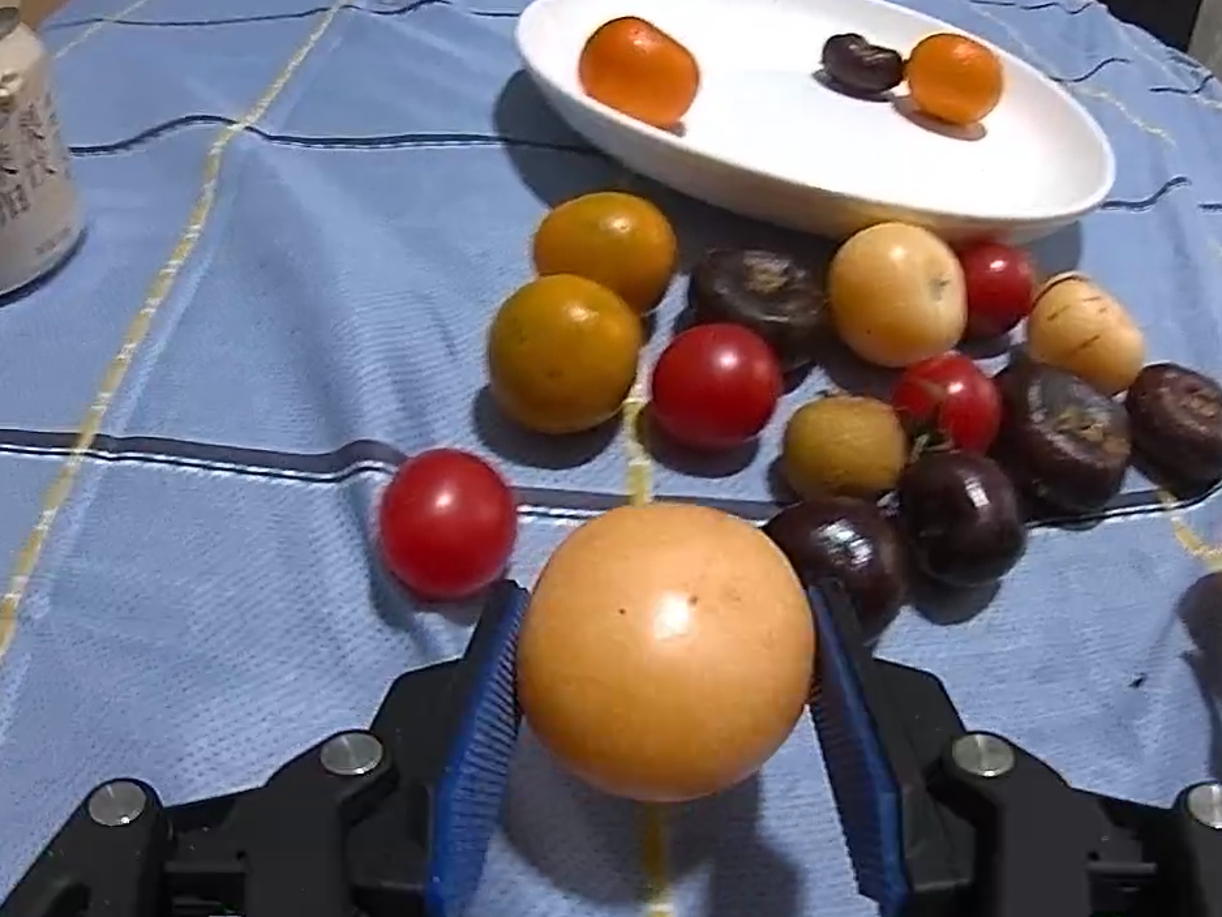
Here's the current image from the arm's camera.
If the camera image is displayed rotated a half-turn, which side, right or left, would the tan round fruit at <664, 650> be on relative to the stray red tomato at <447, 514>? left
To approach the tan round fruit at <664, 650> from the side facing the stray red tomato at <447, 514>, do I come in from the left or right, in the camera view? left
